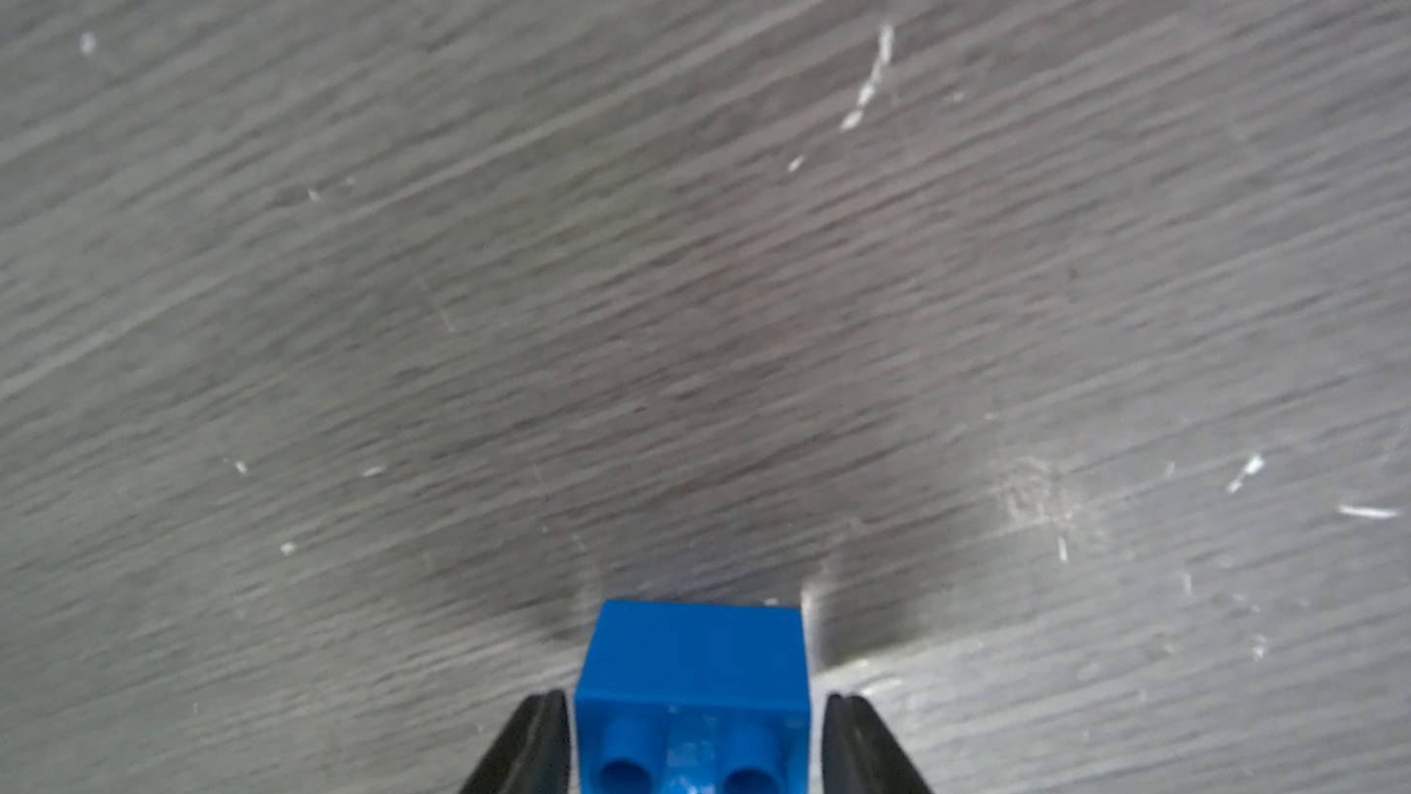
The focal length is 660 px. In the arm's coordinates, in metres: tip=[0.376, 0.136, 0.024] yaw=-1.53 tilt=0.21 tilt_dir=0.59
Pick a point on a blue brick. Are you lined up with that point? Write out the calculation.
Blue brick: pixel (695, 785)
Going straight down, the gripper lands at: (720, 725)
Error right in the picture ≈ -0.003 m
Error up in the picture ≈ -0.001 m
Picture right, in the arm's axes = (cos(yaw), sin(yaw)) = (cos(-1.53), sin(-1.53)) = (0.041, -0.999)
Picture up, in the arm's axes = (-sin(yaw), cos(yaw)) = (0.999, 0.041)
Move = error right * picture right + error up * picture up = -0.003 * (0.041, -0.999) + (-0.001) * (0.999, 0.041) = (-0.001, 0.003) m
New position = tip + move = (0.376, 0.136) + (-0.001, 0.003) = (0.375, 0.139) m
Distance to move = sqrt((-0.001)^2 + 0.003^2) = 0.003 m
Lined up (within 0.02 m)? 0.003 < 0.02, so yes
